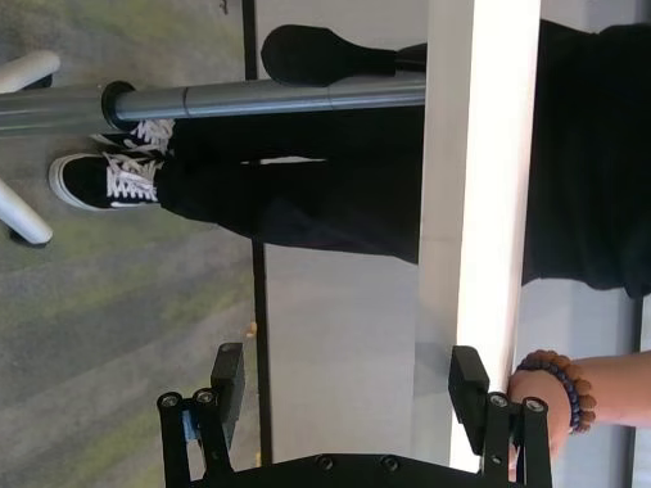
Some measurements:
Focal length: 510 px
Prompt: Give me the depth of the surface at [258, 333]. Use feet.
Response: Estimated at 5.2 ft.

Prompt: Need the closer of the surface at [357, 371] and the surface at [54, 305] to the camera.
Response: The surface at [54, 305], it seems.

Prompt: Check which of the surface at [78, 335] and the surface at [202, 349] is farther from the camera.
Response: The surface at [202, 349], I'd say.

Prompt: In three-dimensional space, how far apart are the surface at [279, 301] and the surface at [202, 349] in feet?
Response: About 1.0 ft apart.

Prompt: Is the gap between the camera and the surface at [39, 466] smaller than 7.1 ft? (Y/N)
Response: Y

